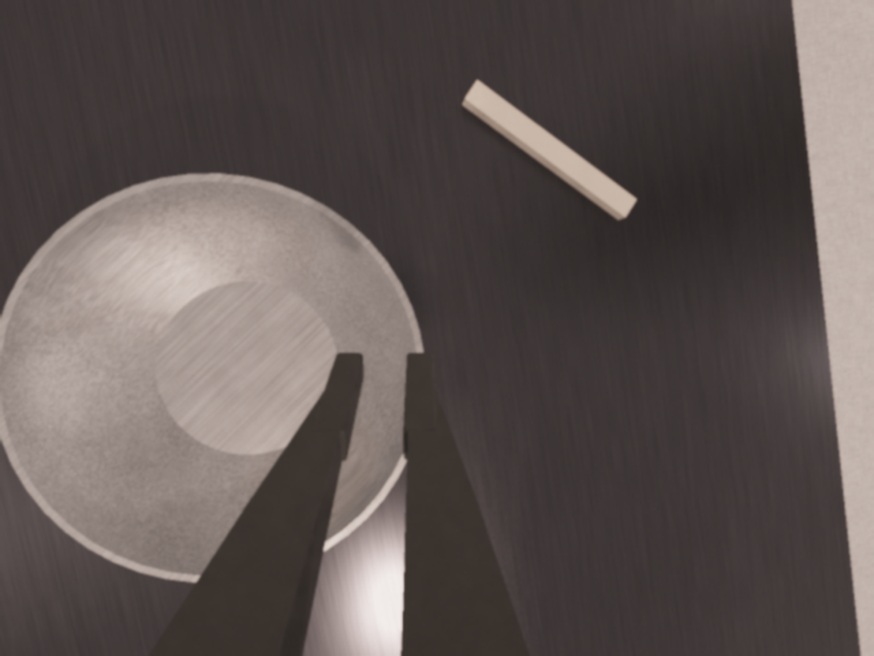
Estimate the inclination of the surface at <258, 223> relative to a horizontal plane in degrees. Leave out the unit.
46
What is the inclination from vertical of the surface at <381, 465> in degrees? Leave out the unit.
32
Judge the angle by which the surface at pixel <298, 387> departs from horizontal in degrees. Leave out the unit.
0
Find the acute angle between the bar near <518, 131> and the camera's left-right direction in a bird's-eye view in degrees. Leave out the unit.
33
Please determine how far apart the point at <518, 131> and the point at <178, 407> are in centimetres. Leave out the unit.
20.2
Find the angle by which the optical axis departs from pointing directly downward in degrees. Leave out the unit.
8
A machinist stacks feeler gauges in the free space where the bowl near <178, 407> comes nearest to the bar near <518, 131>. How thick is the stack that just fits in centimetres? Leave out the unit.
9.1
